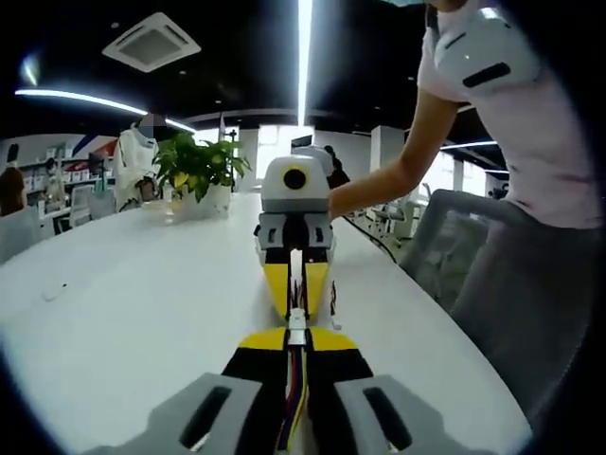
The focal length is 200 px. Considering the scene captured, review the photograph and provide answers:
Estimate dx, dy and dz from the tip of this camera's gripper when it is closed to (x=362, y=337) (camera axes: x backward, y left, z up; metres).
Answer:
(-0.050, -0.062, -0.053)

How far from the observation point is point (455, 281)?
21.8 centimetres

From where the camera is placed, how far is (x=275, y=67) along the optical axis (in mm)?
2408

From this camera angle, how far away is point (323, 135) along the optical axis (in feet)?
16.545

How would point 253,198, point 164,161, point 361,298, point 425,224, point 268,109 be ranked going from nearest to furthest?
point 361,298 → point 425,224 → point 164,161 → point 253,198 → point 268,109

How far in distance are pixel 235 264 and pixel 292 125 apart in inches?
215.00

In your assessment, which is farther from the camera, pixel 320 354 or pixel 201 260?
pixel 201 260

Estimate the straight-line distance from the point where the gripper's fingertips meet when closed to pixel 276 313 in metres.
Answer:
0.098

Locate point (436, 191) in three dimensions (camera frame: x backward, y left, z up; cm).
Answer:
(-31.8, -26.0, 8.4)

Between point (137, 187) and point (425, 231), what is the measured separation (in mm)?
1477

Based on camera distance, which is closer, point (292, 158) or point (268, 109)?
point (292, 158)

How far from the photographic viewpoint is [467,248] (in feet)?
0.734

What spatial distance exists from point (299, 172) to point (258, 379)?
0.187 meters

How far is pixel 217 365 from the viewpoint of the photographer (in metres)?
0.129

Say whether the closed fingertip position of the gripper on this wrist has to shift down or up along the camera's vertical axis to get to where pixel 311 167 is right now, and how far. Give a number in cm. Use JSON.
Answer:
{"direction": "up", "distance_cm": 12.1}

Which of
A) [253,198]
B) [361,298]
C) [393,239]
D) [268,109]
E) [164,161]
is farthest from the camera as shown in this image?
[268,109]

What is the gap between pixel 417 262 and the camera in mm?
314

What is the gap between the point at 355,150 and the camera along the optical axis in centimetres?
513.7

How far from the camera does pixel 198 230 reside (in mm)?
509

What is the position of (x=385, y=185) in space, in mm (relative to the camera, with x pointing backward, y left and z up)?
(-351, -160, 94)

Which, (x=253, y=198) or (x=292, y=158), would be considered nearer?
(x=292, y=158)

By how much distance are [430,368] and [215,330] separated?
0.689ft

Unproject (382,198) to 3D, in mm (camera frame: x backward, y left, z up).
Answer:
(-357, -153, 68)

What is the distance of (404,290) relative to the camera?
0.261 meters

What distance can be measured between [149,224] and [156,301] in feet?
1.733

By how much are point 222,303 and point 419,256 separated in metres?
0.326

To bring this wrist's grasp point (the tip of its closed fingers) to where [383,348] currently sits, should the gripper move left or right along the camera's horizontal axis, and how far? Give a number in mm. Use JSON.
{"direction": "right", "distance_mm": 80}
